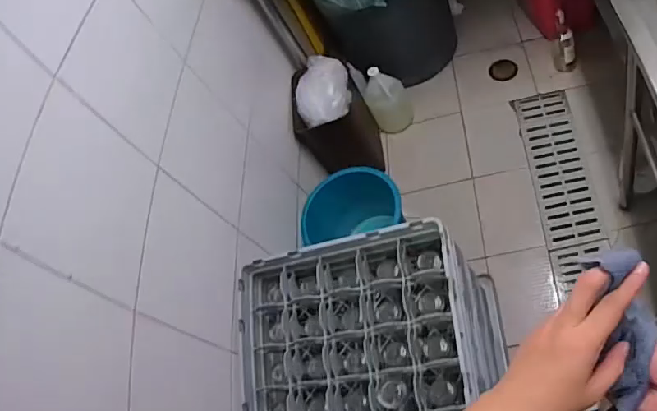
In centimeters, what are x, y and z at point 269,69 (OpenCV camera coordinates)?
(-19.8, -43.1, 157.9)

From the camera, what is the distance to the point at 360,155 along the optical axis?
1798 millimetres

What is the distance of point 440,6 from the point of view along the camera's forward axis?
6.009 feet

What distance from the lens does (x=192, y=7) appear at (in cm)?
121.4

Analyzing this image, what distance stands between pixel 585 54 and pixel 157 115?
1549 millimetres

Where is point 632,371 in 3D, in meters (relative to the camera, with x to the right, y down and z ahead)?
(0.275, 0.156, 0.386)

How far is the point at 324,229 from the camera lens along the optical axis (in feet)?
5.157

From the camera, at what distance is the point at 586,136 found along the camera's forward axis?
159.3cm

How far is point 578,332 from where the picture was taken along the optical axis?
14.17 inches

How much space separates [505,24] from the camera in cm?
193.0

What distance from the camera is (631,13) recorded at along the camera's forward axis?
71.1 centimetres

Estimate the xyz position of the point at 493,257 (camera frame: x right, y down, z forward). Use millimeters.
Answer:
(525, 166, 1547)

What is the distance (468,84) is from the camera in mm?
1902
